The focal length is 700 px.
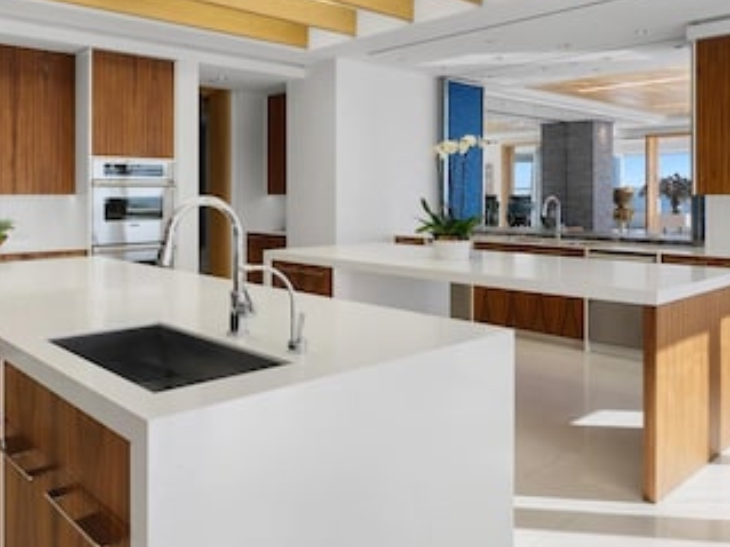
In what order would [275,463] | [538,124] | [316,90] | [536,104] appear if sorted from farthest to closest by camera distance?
[538,124]
[536,104]
[316,90]
[275,463]

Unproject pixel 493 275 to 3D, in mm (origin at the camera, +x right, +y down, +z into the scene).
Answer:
(607, 2, 3336)

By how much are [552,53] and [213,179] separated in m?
3.88

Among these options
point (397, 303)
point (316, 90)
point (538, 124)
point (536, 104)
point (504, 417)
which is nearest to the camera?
point (504, 417)

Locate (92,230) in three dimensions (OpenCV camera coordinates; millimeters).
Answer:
(-2107, -353, 5486)

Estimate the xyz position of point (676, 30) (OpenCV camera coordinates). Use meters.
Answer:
(2.39, -1.86, 5.19)

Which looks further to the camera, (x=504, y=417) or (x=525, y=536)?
(x=525, y=536)

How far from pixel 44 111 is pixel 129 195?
0.92 meters

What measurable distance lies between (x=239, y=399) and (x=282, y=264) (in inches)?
141

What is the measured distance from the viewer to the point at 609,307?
18.0 feet

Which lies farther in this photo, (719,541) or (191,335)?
(719,541)

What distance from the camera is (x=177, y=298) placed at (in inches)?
103

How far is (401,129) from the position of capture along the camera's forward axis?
701 cm

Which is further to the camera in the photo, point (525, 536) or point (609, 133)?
point (609, 133)

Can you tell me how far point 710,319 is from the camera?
3282 millimetres

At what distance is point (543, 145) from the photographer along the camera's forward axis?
962 centimetres

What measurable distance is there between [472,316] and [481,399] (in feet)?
12.5

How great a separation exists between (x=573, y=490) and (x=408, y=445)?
63.5 inches

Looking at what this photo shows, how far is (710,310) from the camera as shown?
328 centimetres

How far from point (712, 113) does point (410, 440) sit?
4301 mm

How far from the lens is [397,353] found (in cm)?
177

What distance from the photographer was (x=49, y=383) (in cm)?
163

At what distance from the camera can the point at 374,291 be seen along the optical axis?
17.5ft
